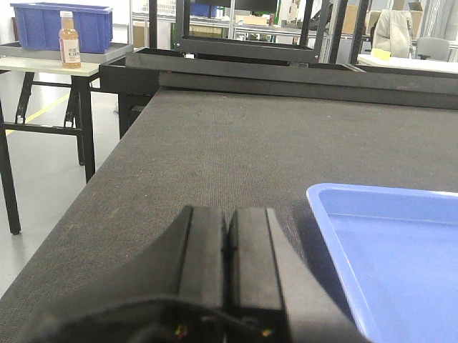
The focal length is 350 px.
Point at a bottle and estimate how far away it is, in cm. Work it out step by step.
Location: (69, 39)
Endpoints: (60, 40), (78, 38)
Size in pixels = sqrt((78 - 60)^2 + (40 - 38)^2) = 18 px
Physical size: about 5.8 cm
Distance from the camera = focal length * physical size / size in pixels = 350 * 5.8 / 18 = 112.8 cm
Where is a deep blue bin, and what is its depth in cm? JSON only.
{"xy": [39, 30], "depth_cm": 123.5}
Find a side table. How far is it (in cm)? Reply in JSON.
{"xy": [50, 64], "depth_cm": 121.2}
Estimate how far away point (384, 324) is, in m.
0.273
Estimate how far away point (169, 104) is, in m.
0.811
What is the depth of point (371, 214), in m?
0.409
